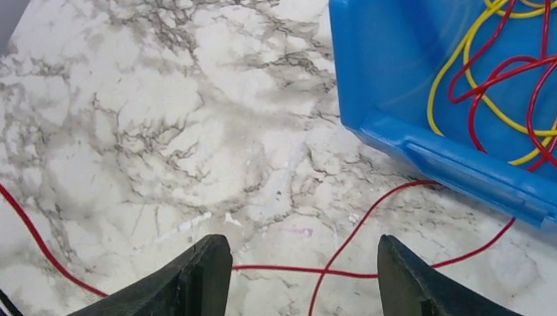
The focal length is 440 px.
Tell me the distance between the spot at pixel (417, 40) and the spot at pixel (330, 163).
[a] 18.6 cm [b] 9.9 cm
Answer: [b]
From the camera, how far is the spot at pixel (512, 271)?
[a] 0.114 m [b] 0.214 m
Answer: [b]
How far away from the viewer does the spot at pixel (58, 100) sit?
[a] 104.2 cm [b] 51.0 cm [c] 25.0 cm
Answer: [b]
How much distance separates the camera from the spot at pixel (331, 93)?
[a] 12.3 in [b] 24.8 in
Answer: [a]
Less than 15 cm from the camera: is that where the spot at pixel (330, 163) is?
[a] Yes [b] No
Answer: [b]
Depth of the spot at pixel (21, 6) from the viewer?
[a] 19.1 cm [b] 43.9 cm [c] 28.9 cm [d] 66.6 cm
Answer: [d]
